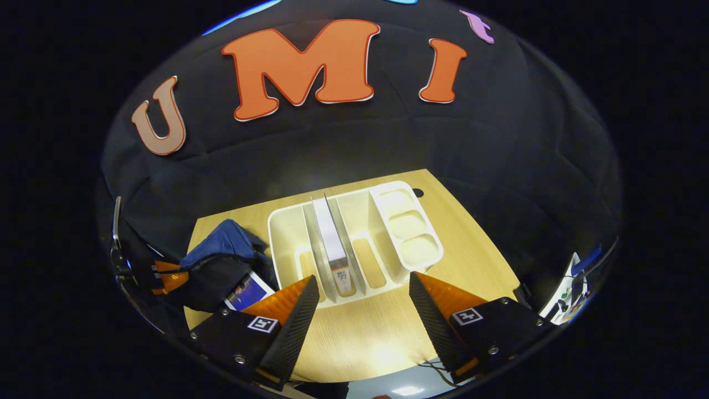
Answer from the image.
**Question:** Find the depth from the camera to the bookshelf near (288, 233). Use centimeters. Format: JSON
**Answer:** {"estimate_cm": 43.8}

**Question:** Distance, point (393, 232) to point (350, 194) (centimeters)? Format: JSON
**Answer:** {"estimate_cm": 14.0}

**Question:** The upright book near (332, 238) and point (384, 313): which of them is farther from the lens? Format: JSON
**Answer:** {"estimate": "point (384, 313)"}

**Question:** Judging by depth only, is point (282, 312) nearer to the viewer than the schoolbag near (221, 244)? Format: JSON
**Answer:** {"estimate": true}

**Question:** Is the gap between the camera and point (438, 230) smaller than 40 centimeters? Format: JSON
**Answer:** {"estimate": false}

